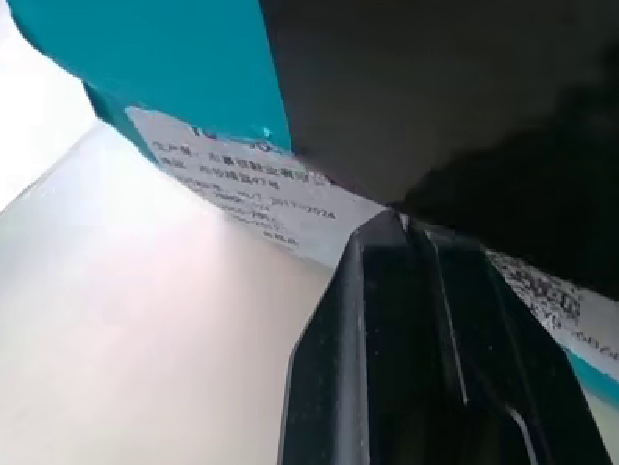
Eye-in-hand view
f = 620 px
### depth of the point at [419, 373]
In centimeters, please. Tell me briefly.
The point at [419, 373] appears at a camera distance of 6.4 centimeters.

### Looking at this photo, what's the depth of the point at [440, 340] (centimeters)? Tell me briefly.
The camera is separated from the point at [440, 340] by 6.7 centimeters.

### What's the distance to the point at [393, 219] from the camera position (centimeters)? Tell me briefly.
The distance between the lens and the point at [393, 219] is 8.4 centimeters.

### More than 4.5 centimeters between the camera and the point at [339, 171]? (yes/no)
Yes.

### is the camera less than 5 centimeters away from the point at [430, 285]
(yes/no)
No.

